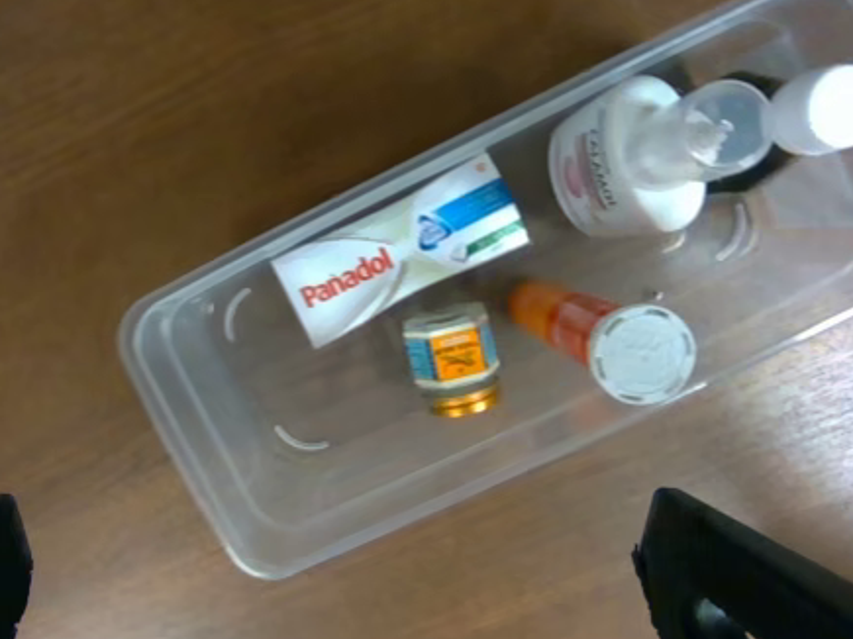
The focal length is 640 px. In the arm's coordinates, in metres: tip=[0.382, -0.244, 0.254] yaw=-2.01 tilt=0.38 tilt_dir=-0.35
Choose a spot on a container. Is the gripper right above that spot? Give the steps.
Container: pixel (320, 459)
Where the gripper would land: (353, 332)
Offset right in the image: about -0.018 m
Offset up in the image: about -0.078 m
Image right, in the arm's axes = (cos(yaw), sin(yaw)) = (cos(-2.01), sin(-2.01)) = (-0.425, -0.905)
Image up, in the arm's axes = (-sin(yaw), cos(yaw)) = (0.905, -0.425)
Move = offset right * image right + offset up * image up = -0.018 * (-0.425, -0.905) + (-0.078) * (0.905, -0.425) = (-0.063, 0.049) m
New position = tip + move = (0.382, -0.244) + (-0.063, 0.049) = (0.319, -0.195) m
Distance to move = sqrt((-0.063)^2 + 0.049^2) = 0.080 m
Lined up (within 0.02 m)? 0.080 >= 0.02, so no
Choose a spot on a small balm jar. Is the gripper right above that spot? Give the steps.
Small balm jar: pixel (453, 365)
Where the gripper would land: (353, 332)
Offset right in the image: about 0.050 m
Offset up in the image: about -0.014 m
Image right, in the arm's axes = (cos(yaw), sin(yaw)) = (cos(-2.01), sin(-2.01)) = (-0.425, -0.905)
Image up, in the arm's axes = (-sin(yaw), cos(yaw)) = (0.905, -0.425)
Move = offset right * image right + offset up * image up = 0.050 * (-0.425, -0.905) + (-0.014) * (0.905, -0.425) = (-0.034, -0.039) m
New position = tip + move = (0.382, -0.244) + (-0.034, -0.039) = (0.348, -0.283) m
Distance to move = sqrt((-0.034)^2 + (-0.039)^2) = 0.052 m
Lined up (within 0.02 m)? 0.052 >= 0.02, so no
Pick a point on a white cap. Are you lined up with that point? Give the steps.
White cap: pixel (830, 104)
Where the gripper would land: (353, 332)
Offset right in the image: about 0.169 m
Offset up in the image: about 0.096 m
Image right, in the arm's axes = (cos(yaw), sin(yaw)) = (cos(-2.01), sin(-2.01)) = (-0.425, -0.905)
Image up, in the arm's axes = (-sin(yaw), cos(yaw)) = (0.905, -0.425)
Move = offset right * image right + offset up * image up = 0.169 * (-0.425, -0.905) + 0.096 * (0.905, -0.425) = (0.015, -0.194) m
New position = tip + move = (0.382, -0.244) + (0.015, -0.194) = (0.397, -0.438) m
Distance to move = sqrt(0.015^2 + (-0.194)^2) = 0.195 m
Lined up (within 0.02 m)? 0.195 >= 0.02, so no
